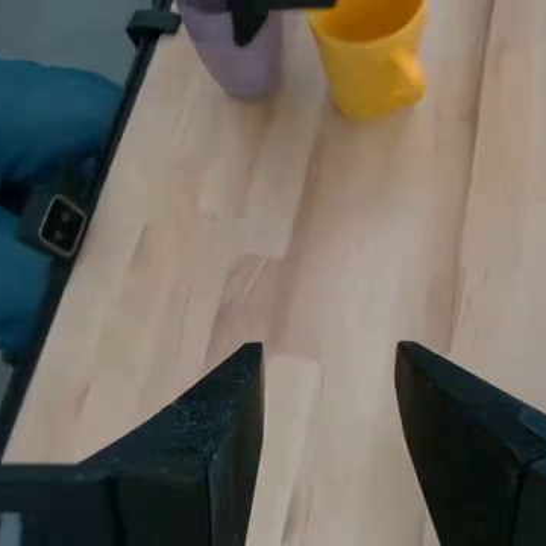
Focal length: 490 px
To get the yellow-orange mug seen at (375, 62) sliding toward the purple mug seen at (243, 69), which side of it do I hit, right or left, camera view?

right

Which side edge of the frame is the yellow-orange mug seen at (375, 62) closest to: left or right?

right

